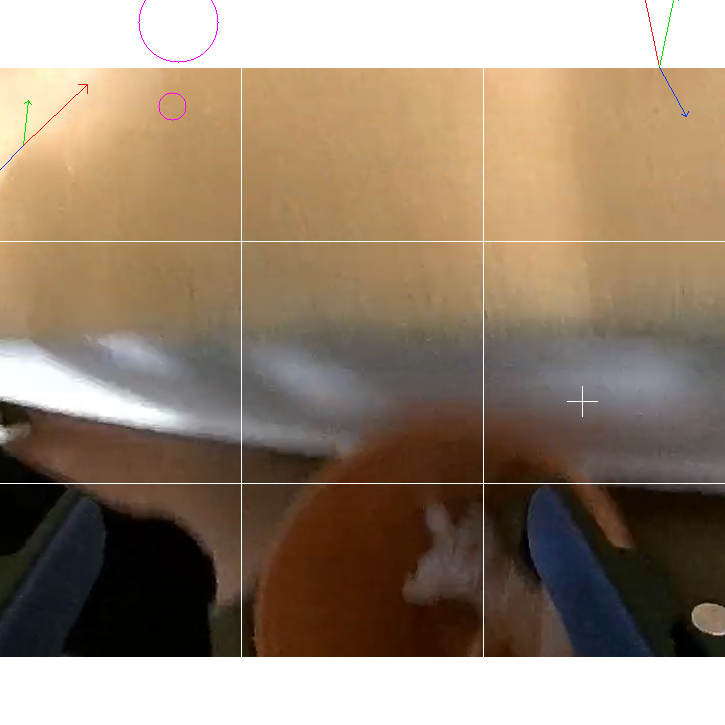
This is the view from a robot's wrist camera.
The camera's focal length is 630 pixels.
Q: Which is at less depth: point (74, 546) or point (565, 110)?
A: Point (74, 546) is the nearer one.
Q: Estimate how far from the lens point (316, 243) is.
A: Its depth is about 16.4 cm.
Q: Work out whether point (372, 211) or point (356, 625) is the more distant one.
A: Point (356, 625), it's more distant.
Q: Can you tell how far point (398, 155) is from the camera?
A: Roughly 15.4 cm.
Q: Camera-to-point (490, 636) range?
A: Roughly 48.0 cm.
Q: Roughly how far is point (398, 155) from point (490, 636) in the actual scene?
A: Straight line: 44.1 cm.
